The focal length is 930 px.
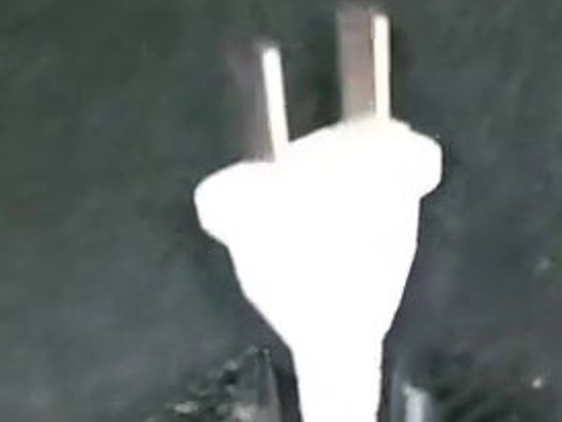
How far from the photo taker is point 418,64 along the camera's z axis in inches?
4.03

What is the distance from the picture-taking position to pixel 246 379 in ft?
0.376

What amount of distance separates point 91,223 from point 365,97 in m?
0.036

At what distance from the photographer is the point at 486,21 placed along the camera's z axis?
100 mm

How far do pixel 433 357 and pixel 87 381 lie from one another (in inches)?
1.75

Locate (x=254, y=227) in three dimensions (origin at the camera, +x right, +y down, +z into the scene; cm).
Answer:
(-0.3, 0.2, 10.1)

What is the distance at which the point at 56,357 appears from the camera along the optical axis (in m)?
0.120

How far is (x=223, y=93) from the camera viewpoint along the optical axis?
0.105 meters

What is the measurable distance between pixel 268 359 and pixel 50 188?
0.033 m

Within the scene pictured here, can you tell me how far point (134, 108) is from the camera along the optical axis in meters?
0.107

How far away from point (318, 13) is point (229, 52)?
0.011 metres

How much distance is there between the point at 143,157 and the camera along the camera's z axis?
0.357 feet

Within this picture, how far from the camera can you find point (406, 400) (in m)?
0.114

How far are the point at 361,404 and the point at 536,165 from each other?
35mm

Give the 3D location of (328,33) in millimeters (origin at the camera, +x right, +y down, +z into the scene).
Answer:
(5, -19, 102)

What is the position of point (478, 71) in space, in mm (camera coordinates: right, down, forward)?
(22, -15, 102)

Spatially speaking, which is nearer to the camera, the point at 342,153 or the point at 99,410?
the point at 342,153

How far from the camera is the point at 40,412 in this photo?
0.124 meters

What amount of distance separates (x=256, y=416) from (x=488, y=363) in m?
0.030
